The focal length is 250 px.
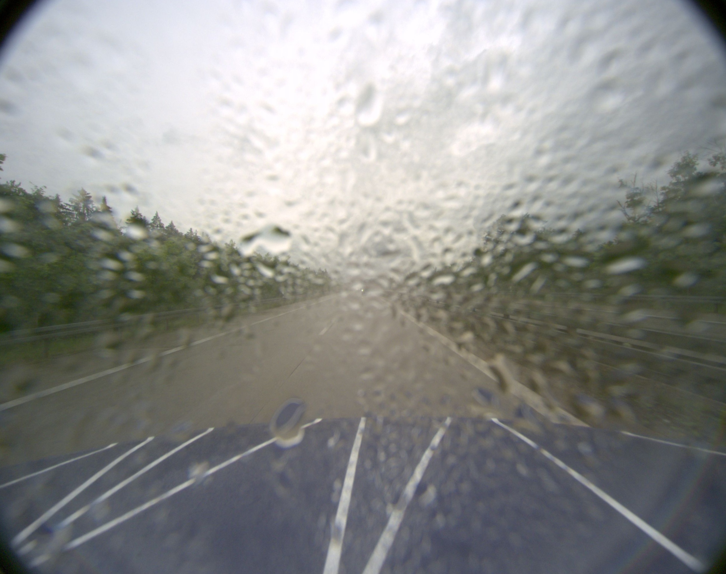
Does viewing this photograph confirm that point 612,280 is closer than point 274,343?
No

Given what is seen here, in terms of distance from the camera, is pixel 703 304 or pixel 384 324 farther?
pixel 703 304

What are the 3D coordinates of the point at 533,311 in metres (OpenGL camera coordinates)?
(10.23, -1.30, -15.46)

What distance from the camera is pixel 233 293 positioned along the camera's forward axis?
21.8m

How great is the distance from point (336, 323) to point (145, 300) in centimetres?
950

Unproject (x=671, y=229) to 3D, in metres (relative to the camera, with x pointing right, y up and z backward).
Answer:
(49.35, 9.62, -41.02)

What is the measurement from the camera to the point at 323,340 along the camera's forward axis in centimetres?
807

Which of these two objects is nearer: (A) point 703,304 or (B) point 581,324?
(B) point 581,324

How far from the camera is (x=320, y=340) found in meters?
8.20

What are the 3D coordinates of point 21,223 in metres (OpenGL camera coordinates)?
(-12.34, 2.39, -9.18)

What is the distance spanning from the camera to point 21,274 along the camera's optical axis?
24.0 ft

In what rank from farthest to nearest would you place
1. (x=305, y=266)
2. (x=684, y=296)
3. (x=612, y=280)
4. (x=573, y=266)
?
(x=305, y=266) → (x=573, y=266) → (x=612, y=280) → (x=684, y=296)

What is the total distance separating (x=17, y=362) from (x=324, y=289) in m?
66.5

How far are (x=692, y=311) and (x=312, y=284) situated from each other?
4755cm

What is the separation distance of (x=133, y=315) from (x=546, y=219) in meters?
77.3

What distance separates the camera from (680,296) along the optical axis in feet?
50.3

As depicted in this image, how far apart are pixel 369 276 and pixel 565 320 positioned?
38.8 ft

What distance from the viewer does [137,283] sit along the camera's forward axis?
12.4m

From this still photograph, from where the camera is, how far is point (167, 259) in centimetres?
1475

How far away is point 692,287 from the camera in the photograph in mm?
14758

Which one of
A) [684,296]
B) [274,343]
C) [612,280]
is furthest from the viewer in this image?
[612,280]

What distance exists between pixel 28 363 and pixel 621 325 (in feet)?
61.1

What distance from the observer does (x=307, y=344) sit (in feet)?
24.8
